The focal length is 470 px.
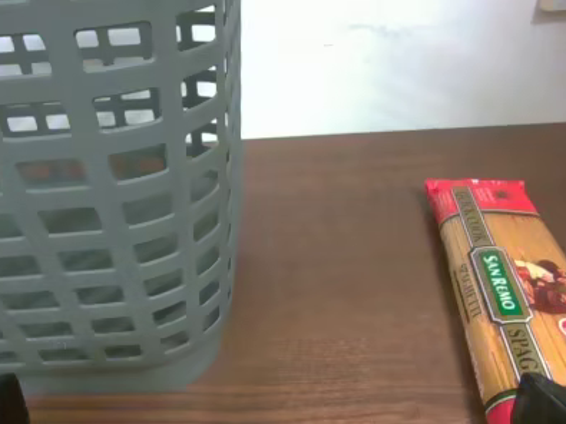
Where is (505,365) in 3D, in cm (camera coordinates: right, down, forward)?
(12.6, 8.7, 26.1)

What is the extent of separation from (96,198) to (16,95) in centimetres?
4.8

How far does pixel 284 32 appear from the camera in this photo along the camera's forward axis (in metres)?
0.56

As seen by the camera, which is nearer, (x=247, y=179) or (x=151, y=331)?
(x=151, y=331)

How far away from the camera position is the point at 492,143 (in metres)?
0.58

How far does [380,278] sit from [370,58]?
0.32 metres

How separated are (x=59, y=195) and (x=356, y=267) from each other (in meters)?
0.25

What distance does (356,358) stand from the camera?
30.0cm

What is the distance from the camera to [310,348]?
0.31 meters

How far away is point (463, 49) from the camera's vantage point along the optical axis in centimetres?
57.3

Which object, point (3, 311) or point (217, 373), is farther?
point (217, 373)

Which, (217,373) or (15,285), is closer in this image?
(15,285)

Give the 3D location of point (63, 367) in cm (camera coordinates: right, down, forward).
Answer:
(-12.8, 9.1, 26.5)

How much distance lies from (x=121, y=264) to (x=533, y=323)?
9.52 inches

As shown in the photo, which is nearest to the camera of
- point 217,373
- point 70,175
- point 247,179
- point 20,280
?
point 70,175

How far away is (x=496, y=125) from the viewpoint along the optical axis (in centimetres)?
62.5

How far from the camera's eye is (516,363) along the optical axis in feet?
0.85

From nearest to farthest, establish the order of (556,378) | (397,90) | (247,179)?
1. (556,378)
2. (247,179)
3. (397,90)

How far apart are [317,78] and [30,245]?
17.89 inches

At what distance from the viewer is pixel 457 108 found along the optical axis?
2.015 ft

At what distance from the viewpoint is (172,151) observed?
0.19 m

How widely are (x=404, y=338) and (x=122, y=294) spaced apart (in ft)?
0.61

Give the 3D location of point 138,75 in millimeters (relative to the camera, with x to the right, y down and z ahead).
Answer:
(-51, -49, 166)
